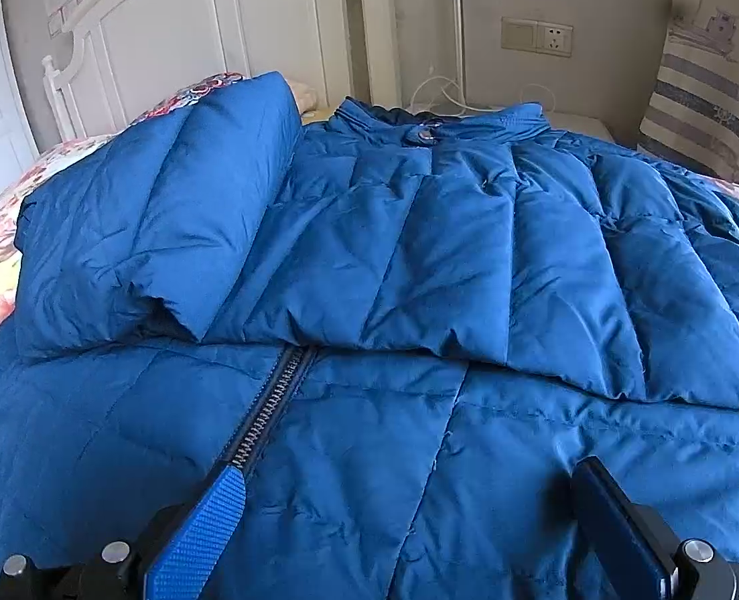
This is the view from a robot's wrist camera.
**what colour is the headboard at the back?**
the headboard is white.

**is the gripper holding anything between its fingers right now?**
no, the fingers are wide open with nothing gripped between them.

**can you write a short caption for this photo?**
an open gripper hovers over a partly folded blue puffer jacket on a bed.

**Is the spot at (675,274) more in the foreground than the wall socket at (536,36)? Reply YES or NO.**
YES

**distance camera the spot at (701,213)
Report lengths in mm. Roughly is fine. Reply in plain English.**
The camera is separated from the spot at (701,213) by 191 millimeters.

